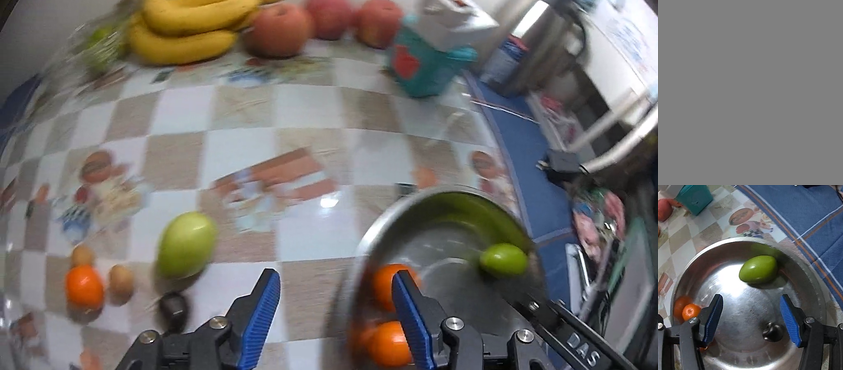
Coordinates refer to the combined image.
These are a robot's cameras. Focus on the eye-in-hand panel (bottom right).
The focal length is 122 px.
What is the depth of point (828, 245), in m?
0.18
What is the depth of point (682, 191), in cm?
19.2
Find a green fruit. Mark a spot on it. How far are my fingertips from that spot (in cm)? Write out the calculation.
Where the fingertips would meet: at (751, 299), depth ~ 12.9 cm
Green fruit: at (758, 269), depth ~ 16.3 cm
Ahead = object depth - fingertip depth = 16.3 - 12.9 = 3.4 cm
Right of the fingertips ~ 1.0 cm
Down from the fingertips ~ -3.2 cm
Distance = sqrt(ahead**2 + right**2 + down**2) = sqrt(3.4**2 + 1.0**2 + (-3.2)**2) = 4.8 cm
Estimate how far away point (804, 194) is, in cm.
22.0
